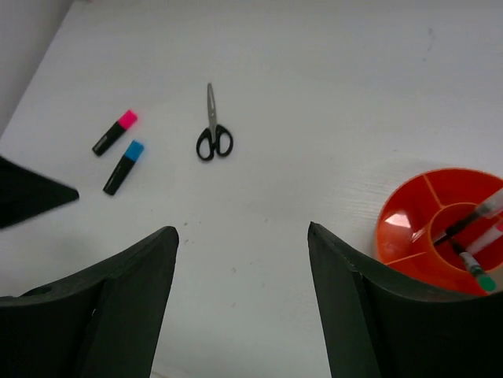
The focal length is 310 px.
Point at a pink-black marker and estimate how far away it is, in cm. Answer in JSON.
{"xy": [115, 131], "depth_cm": 57.2}
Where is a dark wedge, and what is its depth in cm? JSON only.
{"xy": [32, 198], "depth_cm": 28.5}
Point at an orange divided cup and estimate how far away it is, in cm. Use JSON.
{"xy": [429, 224], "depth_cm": 27.7}
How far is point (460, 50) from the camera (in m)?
0.446
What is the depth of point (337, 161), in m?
0.445
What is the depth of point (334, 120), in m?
0.468
